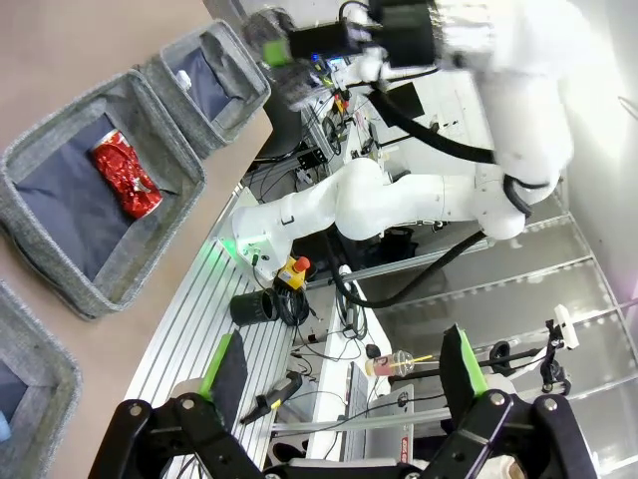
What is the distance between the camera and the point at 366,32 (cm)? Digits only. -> 27.0
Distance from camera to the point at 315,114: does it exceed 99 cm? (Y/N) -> Y
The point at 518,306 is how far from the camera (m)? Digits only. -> 2.609
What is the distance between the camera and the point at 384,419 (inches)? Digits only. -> 29.7
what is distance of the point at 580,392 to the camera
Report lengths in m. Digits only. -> 1.879
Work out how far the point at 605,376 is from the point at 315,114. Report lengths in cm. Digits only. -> 255.9
